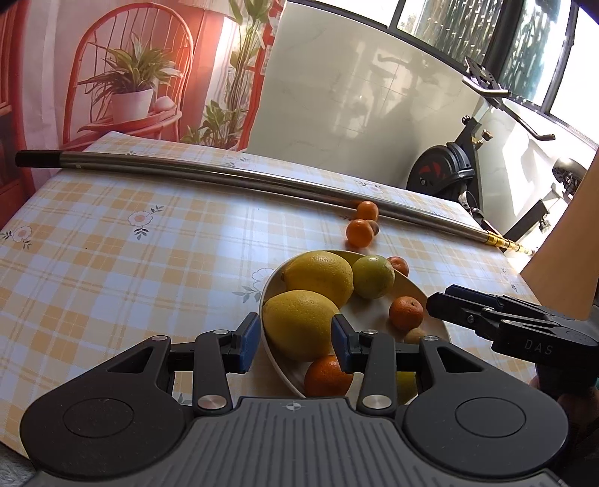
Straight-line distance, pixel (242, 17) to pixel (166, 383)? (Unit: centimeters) roughly 107.7 cm
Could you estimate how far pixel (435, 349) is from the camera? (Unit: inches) roughly 3.2 in
